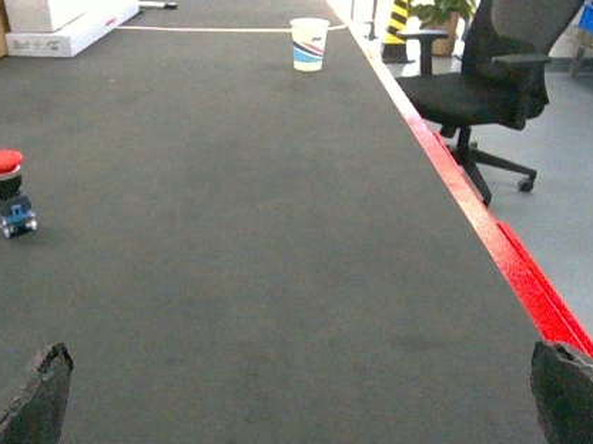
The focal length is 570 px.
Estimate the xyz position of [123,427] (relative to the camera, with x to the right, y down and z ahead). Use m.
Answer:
(-0.109, 0.130, 0.347)

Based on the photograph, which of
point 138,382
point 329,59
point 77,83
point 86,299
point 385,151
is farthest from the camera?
point 329,59

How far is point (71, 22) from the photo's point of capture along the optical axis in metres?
1.216

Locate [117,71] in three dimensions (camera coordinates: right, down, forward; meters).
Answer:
(-0.338, -0.284, 1.066)

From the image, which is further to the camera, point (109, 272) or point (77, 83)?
point (77, 83)

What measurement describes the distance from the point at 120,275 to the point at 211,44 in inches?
35.75

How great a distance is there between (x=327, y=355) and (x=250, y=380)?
6.2 cm

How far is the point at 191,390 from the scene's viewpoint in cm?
37.8

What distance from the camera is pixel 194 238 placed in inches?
21.85

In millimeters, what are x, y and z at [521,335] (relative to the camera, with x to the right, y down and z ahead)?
(172, 88, 456)

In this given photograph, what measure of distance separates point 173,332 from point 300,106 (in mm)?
587

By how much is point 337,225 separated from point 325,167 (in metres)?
0.153

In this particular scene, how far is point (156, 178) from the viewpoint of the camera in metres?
0.670

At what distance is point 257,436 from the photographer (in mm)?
350

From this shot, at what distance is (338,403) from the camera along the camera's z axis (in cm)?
37.9

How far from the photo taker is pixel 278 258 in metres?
0.534

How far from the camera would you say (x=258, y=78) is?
3.476ft

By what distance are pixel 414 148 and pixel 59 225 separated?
0.477 m

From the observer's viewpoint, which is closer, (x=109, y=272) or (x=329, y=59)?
(x=109, y=272)

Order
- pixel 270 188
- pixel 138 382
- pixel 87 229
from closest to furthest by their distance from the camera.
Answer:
pixel 138 382, pixel 87 229, pixel 270 188

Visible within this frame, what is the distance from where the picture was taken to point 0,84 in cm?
97.4

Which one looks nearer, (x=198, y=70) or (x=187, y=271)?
(x=187, y=271)

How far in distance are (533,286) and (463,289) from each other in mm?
66
